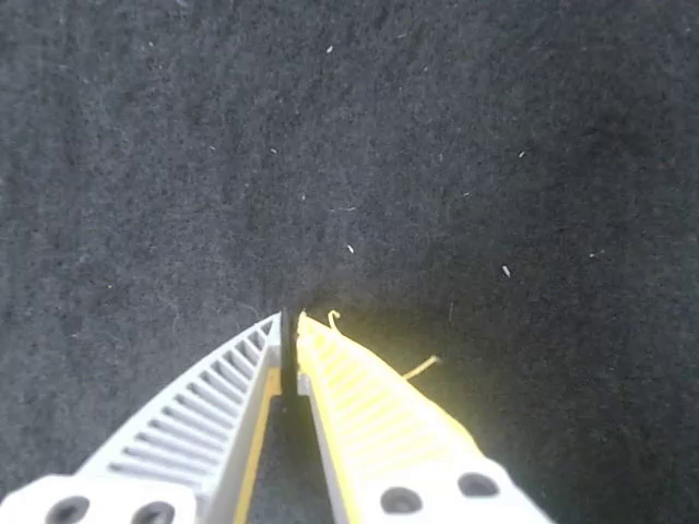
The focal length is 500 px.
How much distance separates the camera from the spot at (612, 149) (centimeters)?
Answer: Roughly 13.4 centimetres
what is distance between the spot at (363, 266) and the spot at (158, 21)
I need it in centimeters.
Answer: Roughly 8.6 centimetres
Give the 3D distance separating the spot at (412, 140) and the spot at (109, 238). I need it in centimeters.
Answer: Roughly 8.4 centimetres
